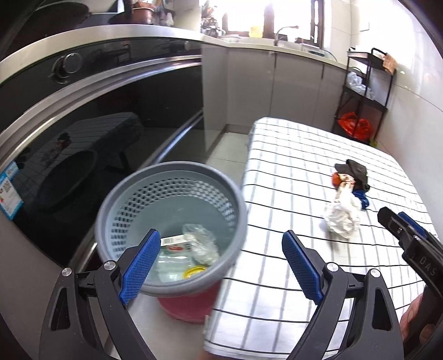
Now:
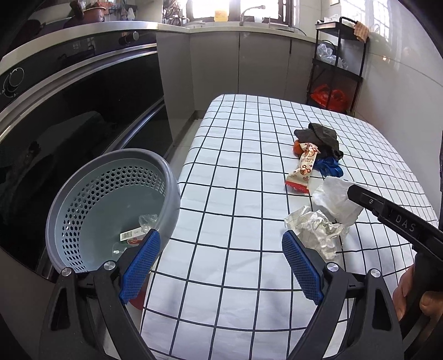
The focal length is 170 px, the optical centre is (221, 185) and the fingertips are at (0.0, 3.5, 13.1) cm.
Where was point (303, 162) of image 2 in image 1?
[342, 193]
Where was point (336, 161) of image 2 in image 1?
[364, 193]
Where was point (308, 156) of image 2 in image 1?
[345, 188]
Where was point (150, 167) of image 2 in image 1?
[212, 183]
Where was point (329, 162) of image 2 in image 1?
[359, 194]
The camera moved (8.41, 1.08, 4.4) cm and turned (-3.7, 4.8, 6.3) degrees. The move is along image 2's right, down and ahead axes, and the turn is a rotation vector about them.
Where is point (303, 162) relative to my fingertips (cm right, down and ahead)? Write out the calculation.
Same point in image 1: (342, 193)
Lens distortion: too large to triangulate
Depth by eye ≈ 23.8 cm
Right of the camera ≈ 12.6 cm
Down from the camera ≈ -3.5 cm
Offset = (right, down, depth) - fingertips = (12.6, -3.5, 23.8) - (0.0, 3.5, 13.1) = (12.6, -7.0, 10.7) cm
Would closing now pinch that exact spot? no
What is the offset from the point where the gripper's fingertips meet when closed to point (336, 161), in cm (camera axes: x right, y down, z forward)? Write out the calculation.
Same point in image 1: (364, 193)
Lens distortion: too large to triangulate
Depth by eye ≈ 25.9 cm
Right of the camera ≈ 21.1 cm
Down from the camera ≈ -4.3 cm
Offset = (right, down, depth) - fingertips = (21.1, -4.3, 25.9) - (0.0, 3.5, 13.1) = (21.1, -7.8, 12.8) cm
Would closing now pinch that exact spot? no
